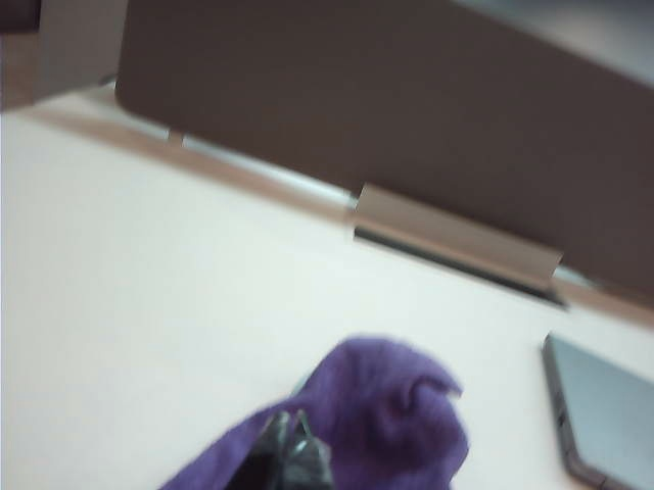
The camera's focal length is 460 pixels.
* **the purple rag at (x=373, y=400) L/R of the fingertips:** right
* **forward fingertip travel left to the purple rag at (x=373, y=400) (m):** 0.17
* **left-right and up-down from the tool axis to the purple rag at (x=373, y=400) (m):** 0.03 to the right and 0.18 down
